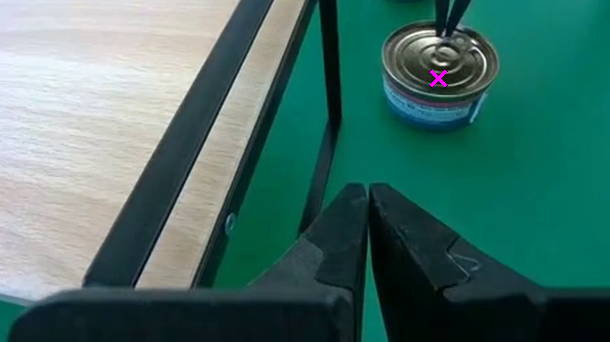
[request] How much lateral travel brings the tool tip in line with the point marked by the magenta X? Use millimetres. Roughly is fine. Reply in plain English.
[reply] Close to 70mm right.
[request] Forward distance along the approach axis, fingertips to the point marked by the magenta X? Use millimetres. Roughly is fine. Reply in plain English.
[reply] Estimated 210mm.
